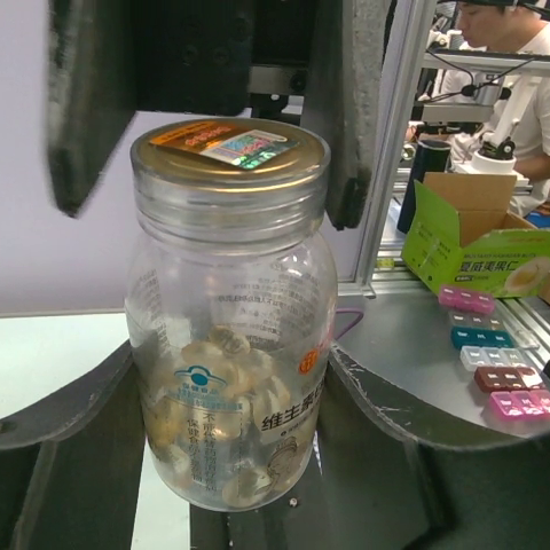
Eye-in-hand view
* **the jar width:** 0.050 m
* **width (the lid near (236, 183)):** 0.039 m
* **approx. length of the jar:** 0.104 m
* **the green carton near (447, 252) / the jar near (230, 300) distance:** 0.785 m
